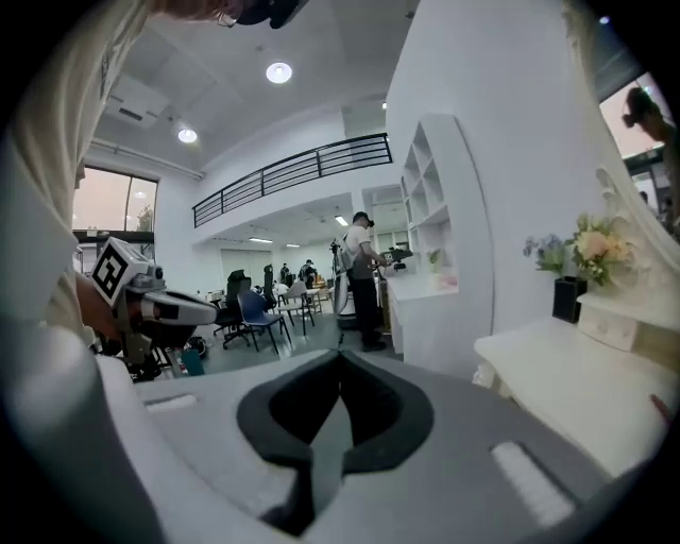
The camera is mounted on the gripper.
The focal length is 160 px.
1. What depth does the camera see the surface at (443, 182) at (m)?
0.82m
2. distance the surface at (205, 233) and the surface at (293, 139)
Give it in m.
3.91m
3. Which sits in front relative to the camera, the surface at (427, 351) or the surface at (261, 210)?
the surface at (427, 351)
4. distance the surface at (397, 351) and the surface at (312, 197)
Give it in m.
3.39m
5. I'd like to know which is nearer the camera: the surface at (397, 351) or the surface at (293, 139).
the surface at (397, 351)
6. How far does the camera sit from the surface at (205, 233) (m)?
4.16m
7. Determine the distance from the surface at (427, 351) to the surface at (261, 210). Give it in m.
4.34m
